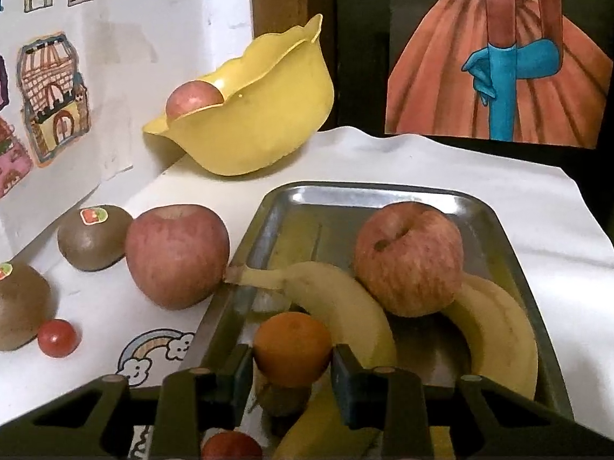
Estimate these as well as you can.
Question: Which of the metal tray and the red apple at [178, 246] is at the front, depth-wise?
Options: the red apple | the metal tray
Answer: the red apple

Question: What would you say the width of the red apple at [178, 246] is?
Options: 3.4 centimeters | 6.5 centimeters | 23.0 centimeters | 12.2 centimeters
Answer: 6.5 centimeters

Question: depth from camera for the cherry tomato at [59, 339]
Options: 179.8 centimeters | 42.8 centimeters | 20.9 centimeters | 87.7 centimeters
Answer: 20.9 centimeters

